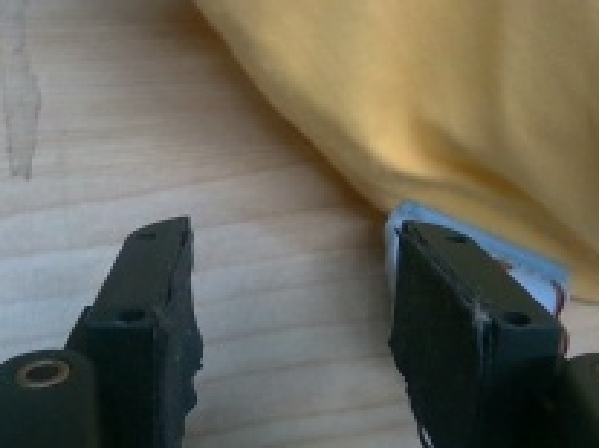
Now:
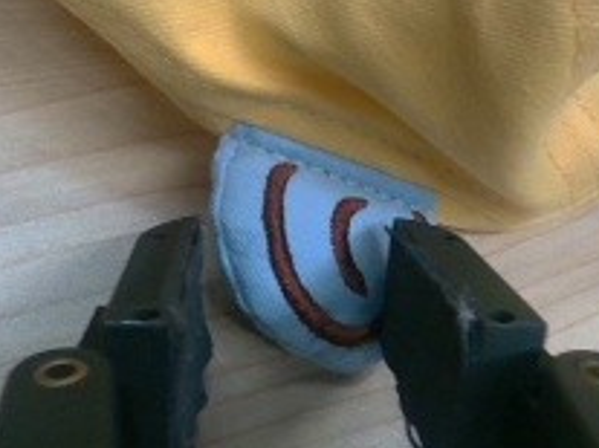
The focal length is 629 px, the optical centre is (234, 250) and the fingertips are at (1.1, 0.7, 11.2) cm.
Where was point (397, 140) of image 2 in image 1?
[539, 223]
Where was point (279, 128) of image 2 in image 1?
[438, 207]
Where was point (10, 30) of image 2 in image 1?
[225, 113]
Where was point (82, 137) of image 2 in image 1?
[281, 201]
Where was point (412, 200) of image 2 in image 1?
[548, 274]
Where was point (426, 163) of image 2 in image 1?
[562, 243]
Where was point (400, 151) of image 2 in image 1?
[540, 232]
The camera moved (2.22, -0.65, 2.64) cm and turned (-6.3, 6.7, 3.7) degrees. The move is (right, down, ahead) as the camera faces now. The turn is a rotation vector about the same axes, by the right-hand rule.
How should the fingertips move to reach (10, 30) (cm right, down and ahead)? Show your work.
Same point in image 1: (225, 113)
Lens distortion: small
With the camera's turn undone = (225, 113) rotated by (6.3, -6.7, -3.7) degrees = (138, 40)
Parallax in x = 138 - 10 = 128 px
Pixels from centre = 138 - 234 = -96 px
Depth = (focal length * move right - pixels from centre * move ahead) / parallax = (629 * 2.22 - (-96) * 2.64) / 128 = (1396.38 - (-253.44)) / 128 = 1649.82 / 128 = 12.9 cm
Right of the camera = (x - centre x) * depth / focal length = (10 - 234) * 12.9 / 629 = -4.6 cm
Down from the camera = (y - centre y) * depth / focal length = (30 - 250) * 12.9 / 629 = -4.5 cm
From the fingertips = (right, down, depth) - fingertips = (-4.6, -4.5, 12.9) - (1.1, 0.7, 11.2) = (-5.7, -5.2, 1.7) cm
Between the fingers? no
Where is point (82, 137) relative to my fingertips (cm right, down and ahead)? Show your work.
Same point in image 1: (281, 201)
Lens distortion: small
With the camera's turn undone = (281, 201) rotated by (6.3, -6.7, -3.7) degrees = (202, 130)
Parallax in x = 202 - 82 = 120 px
Pixels from centre = 202 - 234 = -32 px
Depth = (focal length * move right - pixels from centre * move ahead) / parallax = (629 * 2.22 - (-32) * 2.64) / 120 = (1396.38 - (-84.48)) / 120 = 1480.86 / 120 = 12.3 cm
Right of the camera = (x - centre x) * depth / focal length = (82 - 234) * 12.3 / 629 = -3.0 cm
Down from the camera = (y - centre y) * depth / focal length = (137 - 250) * 12.3 / 629 = -2.2 cm
From the fingertips = (right, down, depth) - fingertips = (-3.0, -2.2, 12.3) - (1.1, 0.7, 11.2) = (-4.1, -2.9, 1.1) cm
Between the fingers? no
